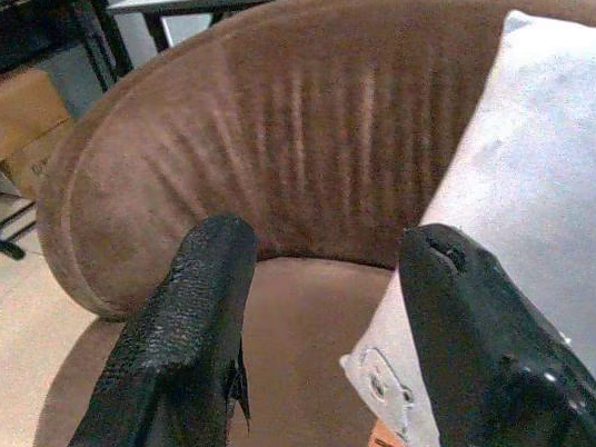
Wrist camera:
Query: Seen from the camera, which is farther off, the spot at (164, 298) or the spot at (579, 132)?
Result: spot at (579, 132)
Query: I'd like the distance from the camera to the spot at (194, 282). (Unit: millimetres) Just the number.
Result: 69
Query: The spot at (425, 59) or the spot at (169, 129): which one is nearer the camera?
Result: spot at (425, 59)
